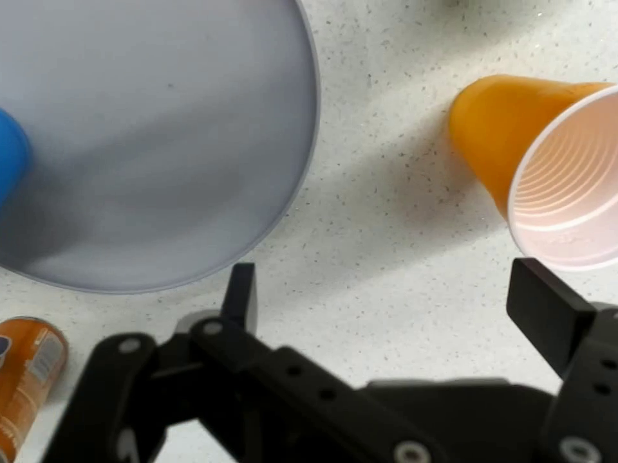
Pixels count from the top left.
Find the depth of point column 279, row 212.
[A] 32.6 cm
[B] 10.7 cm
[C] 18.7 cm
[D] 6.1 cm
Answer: A
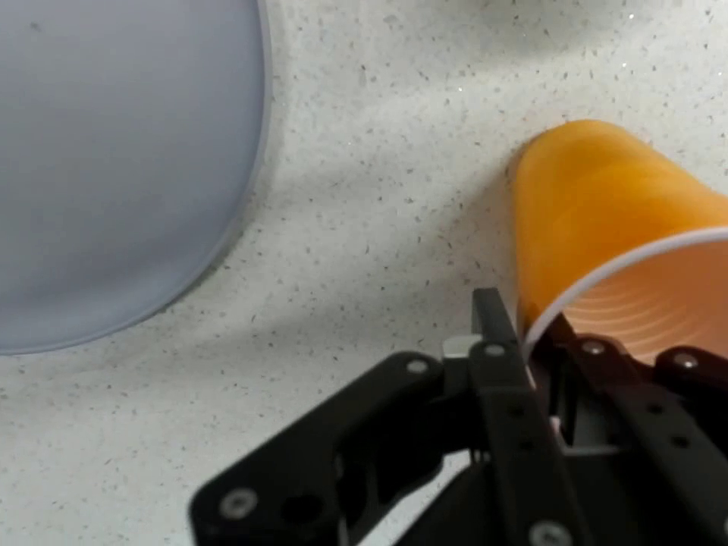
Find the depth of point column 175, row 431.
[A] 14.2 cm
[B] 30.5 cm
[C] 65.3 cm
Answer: B
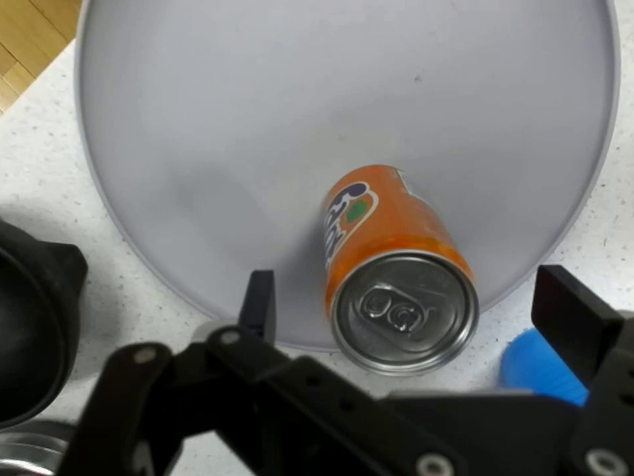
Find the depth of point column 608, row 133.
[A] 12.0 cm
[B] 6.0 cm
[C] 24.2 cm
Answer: C
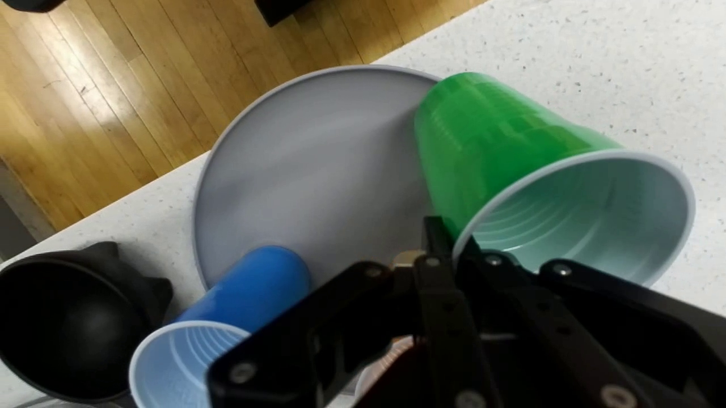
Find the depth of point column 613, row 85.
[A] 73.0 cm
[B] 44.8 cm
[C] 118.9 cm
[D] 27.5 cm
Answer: D
